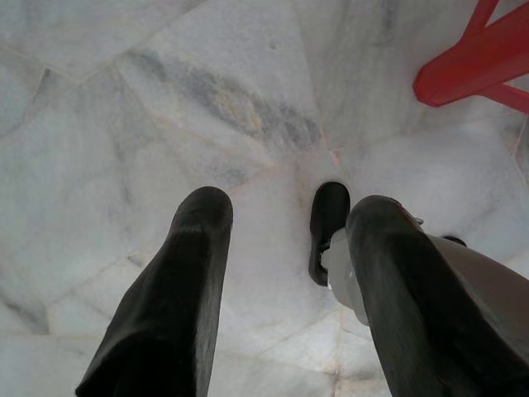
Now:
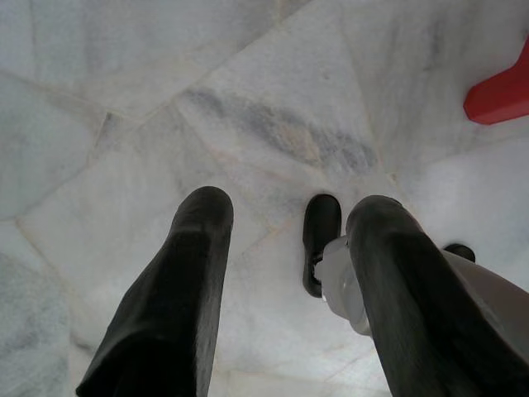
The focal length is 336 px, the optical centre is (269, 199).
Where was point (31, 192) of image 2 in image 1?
out of view
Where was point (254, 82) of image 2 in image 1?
[199, 47]
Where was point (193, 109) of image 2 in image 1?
[134, 71]
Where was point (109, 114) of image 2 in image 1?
[47, 70]
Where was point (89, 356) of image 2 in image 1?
[18, 318]
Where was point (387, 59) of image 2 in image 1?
[337, 31]
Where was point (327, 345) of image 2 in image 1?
[259, 321]
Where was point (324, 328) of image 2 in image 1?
[257, 304]
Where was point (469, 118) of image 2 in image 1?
[417, 99]
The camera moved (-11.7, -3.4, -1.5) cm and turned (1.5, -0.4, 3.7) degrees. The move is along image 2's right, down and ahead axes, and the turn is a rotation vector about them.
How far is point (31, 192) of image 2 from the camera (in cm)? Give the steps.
Match in image 1: out of view, so can't triangulate
Depth ≈ 66.3 cm
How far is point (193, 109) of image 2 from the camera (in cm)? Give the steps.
Match in image 1: (134, 71)
Lens distortion: small
With the camera's turn undone = (134, 71) rotated by (-1.5, 0.4, -3.7) degrees = (130, 90)
Shift in x = 130 − 193 = -63 px
Pixels from centre = 130 − 269 = -139 px
Depth = (focal length × move right − pixels from centre × move ahead) / shift = (336 × (-11.7) − (-139) × (-1.5)) / (-63) = (-3931.2 − 208.5) / (-63) = -4139.7 / (-63) = 65.7 cm
